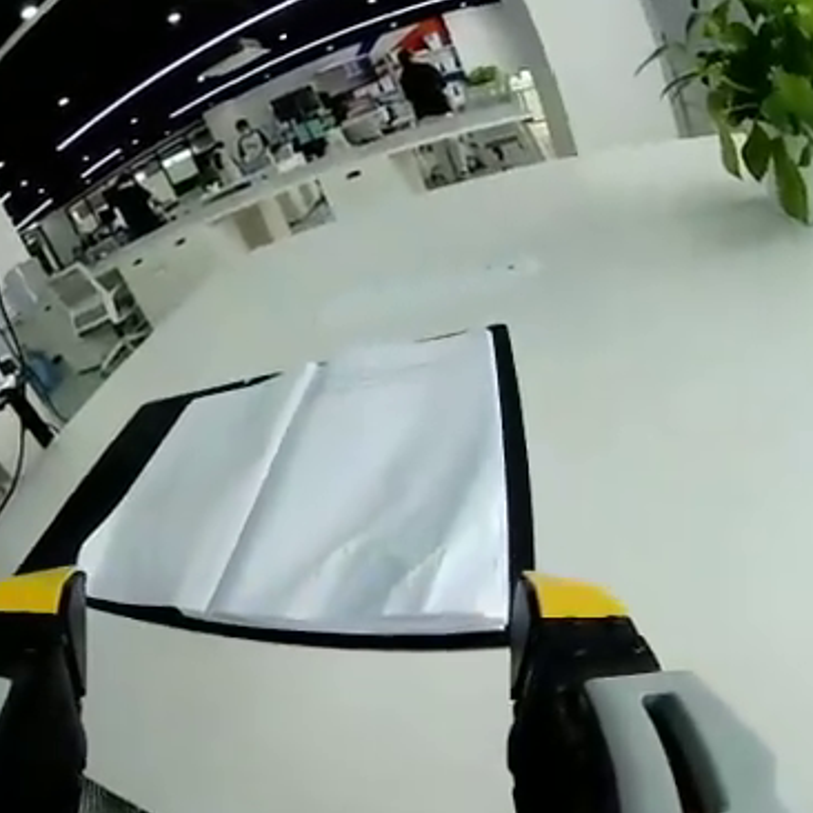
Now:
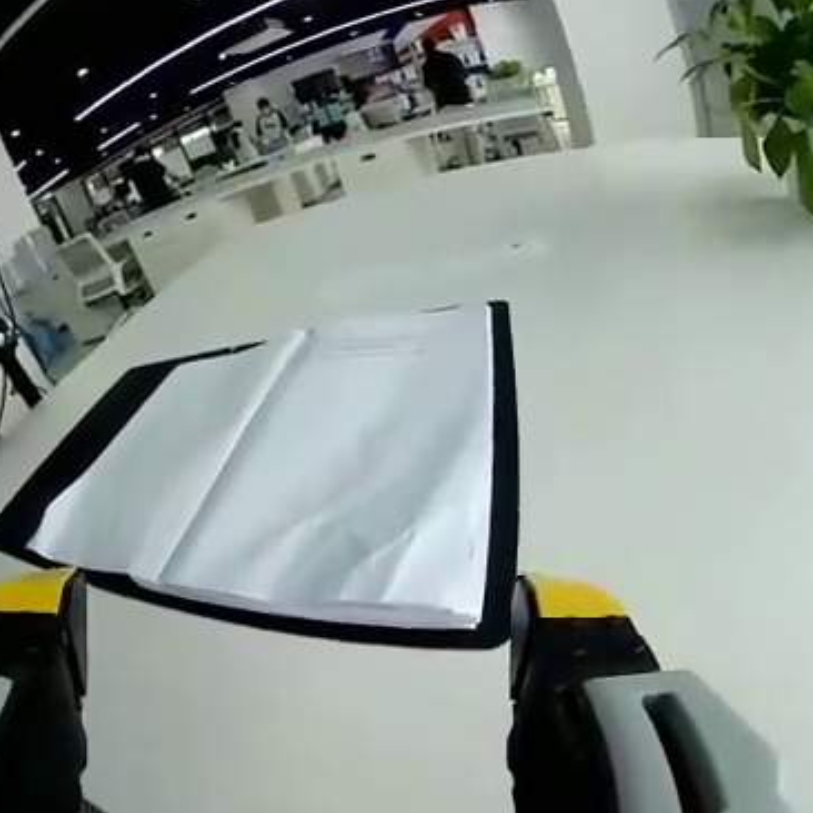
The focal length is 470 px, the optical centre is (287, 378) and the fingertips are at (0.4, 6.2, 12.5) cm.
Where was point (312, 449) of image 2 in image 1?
[339, 479]
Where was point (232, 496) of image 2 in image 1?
[268, 527]
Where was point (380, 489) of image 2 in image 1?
[409, 512]
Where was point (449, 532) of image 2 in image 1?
[476, 547]
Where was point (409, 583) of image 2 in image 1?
[445, 595]
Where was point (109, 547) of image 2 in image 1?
[152, 582]
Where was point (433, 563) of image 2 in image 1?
[465, 576]
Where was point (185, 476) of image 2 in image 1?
[219, 510]
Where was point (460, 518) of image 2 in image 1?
[484, 534]
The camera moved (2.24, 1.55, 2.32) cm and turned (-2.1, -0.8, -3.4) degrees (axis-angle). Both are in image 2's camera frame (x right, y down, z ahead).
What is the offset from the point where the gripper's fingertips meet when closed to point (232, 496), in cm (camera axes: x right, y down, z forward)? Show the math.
In image 1: (268, 527)
Lens distortion: small
With the camera's turn undone = (268, 527) rotated by (2.1, 0.8, 3.4) degrees = (267, 507)
Disparity in x = 267 − 232 = 35 px
Pixels from centre = 267 − 287 = -20 px
Depth = (focal length × move right − pixels from centre × move ahead) ÷ disparity = (470 × 2.24 − (-20) × 2.32) ÷ 35 = (1052.8 − (-46.4)) ÷ 35 = 1099.2 ÷ 35 = 31.4 cm
Right of the camera ≈ -3.8 cm
Down from the camera ≈ 8.1 cm
From the fingertips = (right, down, depth) − fingertips = (-3.8, 8.1, 31.4) − (0.4, 6.2, 12.5) = (-4.2, 1.9, 18.9) cm
Between the fingers? no
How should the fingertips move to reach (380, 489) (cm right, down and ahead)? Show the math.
In image 1: (409, 512)
Lens distortion: too large to triangulate
Estimated depth ≈ 25.7 cm
Right of the camera ≈ 5.3 cm
Down from the camera ≈ 6.3 cm
From the fingertips = (right, down, depth) − fingertips = (5.3, 6.3, 25.7) − (0.4, 6.2, 12.5) = (4.9, 0.1, 13.2) cm
Between the fingers? no
